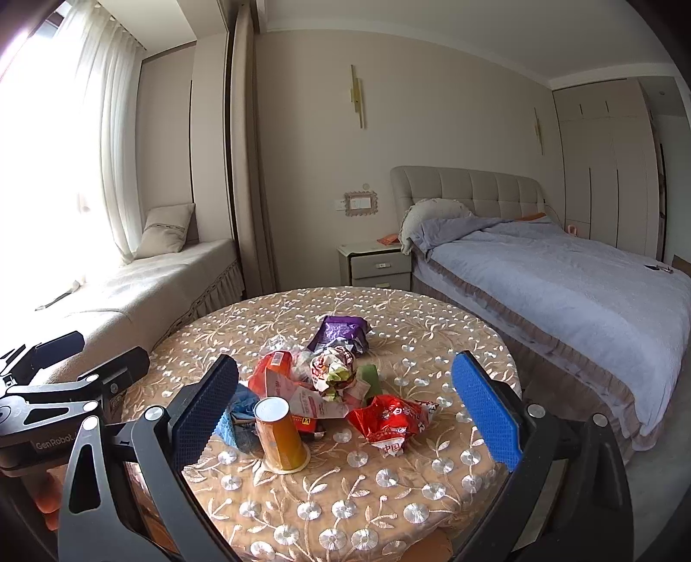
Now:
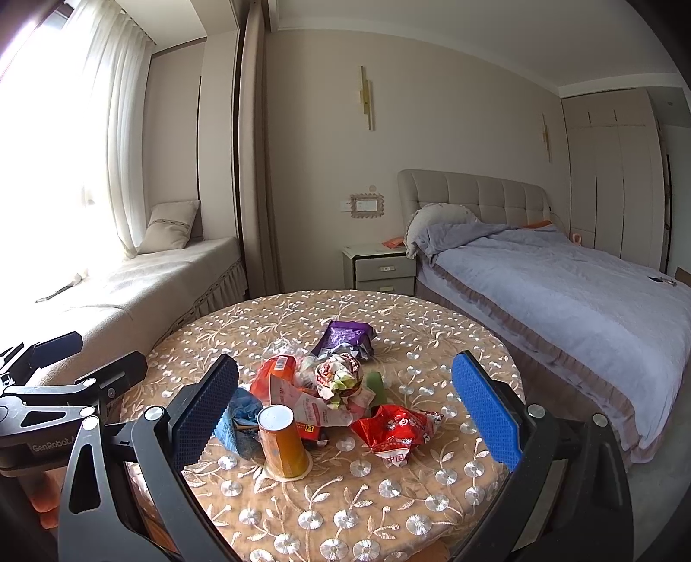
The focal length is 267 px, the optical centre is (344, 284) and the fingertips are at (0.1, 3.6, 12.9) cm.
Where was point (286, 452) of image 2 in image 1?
[283, 444]
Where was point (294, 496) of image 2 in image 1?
[293, 488]
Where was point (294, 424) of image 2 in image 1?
[290, 416]
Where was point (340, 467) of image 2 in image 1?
[338, 459]
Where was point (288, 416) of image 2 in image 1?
[284, 407]
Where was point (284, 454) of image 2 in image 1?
[281, 446]
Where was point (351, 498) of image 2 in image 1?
[348, 488]
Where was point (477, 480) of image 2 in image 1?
[474, 468]
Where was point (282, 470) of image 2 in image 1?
[280, 463]
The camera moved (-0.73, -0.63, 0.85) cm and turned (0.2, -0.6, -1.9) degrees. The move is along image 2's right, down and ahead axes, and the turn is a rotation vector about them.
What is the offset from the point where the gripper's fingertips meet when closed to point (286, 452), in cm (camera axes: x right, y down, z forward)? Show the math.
Same point in image 1: (283, 444)
Lens distortion: too large to triangulate
Depth by eye ≈ 22.3 cm
Right of the camera ≈ -5.8 cm
Down from the camera ≈ 16.8 cm
From the fingertips = (right, down, depth) - fingertips = (-5.8, 16.8, 22.3) - (0.1, 3.6, 12.9) = (-5.9, 13.2, 9.4) cm
Between the fingers? no
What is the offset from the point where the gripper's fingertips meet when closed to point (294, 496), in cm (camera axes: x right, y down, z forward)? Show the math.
Same point in image 1: (293, 488)
Lens distortion: too large to triangulate
Depth by eye ≈ 21.2 cm
Right of the camera ≈ -5.3 cm
Down from the camera ≈ 22.6 cm
From the fingertips = (right, down, depth) - fingertips = (-5.3, 22.6, 21.2) - (0.1, 3.6, 12.9) = (-5.4, 19.0, 8.3) cm
Between the fingers? no
